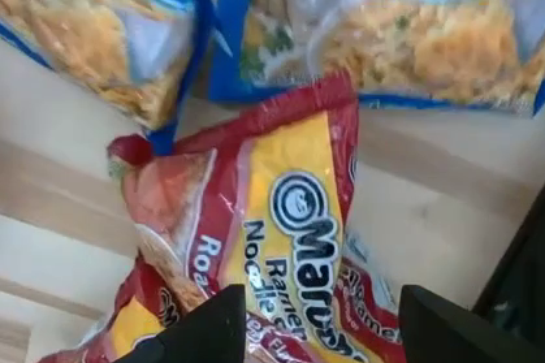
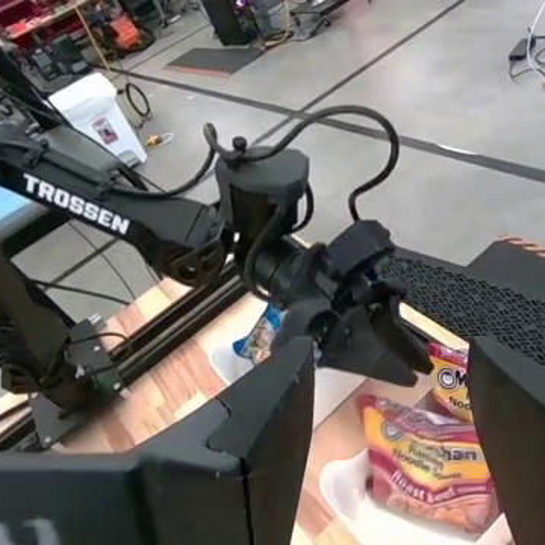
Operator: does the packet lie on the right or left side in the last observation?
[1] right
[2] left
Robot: 1
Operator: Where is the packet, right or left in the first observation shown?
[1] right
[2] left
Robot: 1
